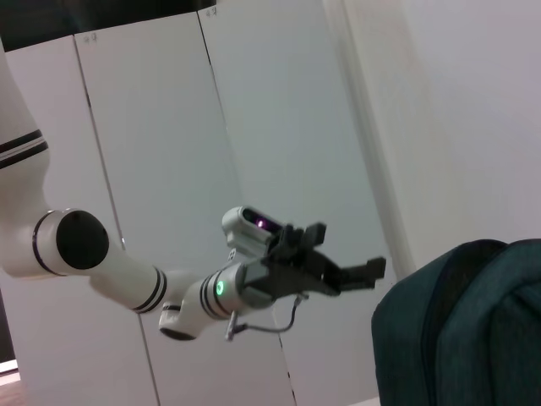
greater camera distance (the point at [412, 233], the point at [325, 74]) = the point at [325, 74]
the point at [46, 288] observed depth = 148cm
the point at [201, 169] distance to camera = 154cm
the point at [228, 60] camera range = 156cm
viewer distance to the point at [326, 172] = 149cm
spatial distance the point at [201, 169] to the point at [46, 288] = 56cm
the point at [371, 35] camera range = 126cm
